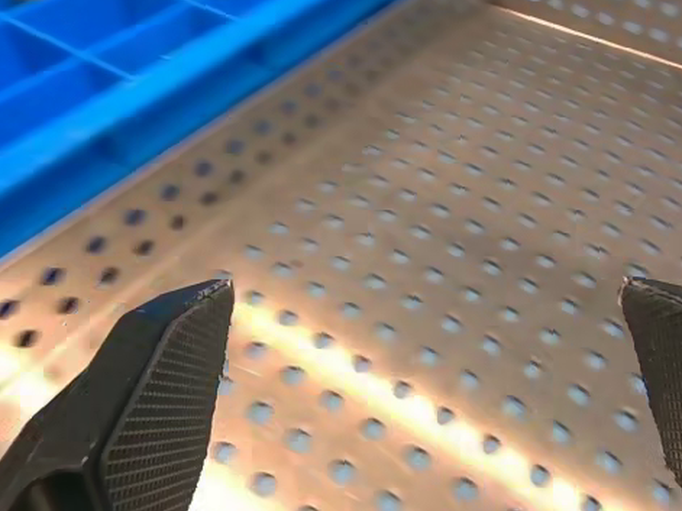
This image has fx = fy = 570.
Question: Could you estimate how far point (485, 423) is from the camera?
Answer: Around 188 mm

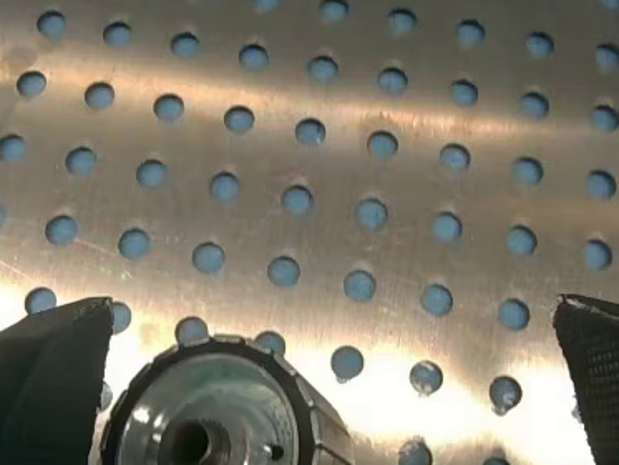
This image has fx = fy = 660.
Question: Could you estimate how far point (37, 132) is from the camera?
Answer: Around 173 mm

